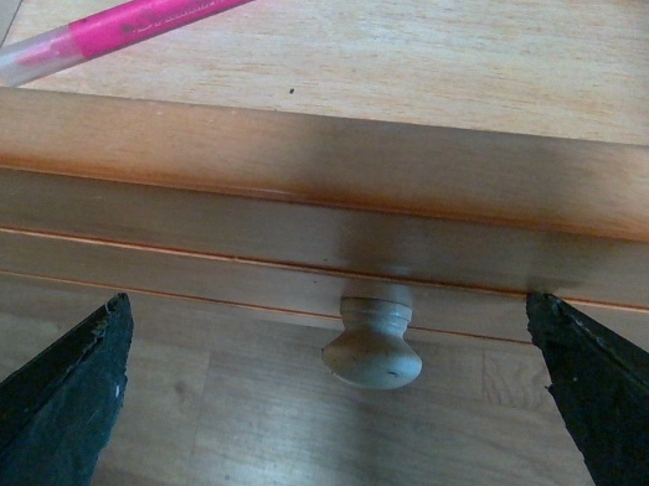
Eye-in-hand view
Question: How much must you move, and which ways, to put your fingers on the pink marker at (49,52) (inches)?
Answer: 4.1 left, 0.8 up, 4.8 forward

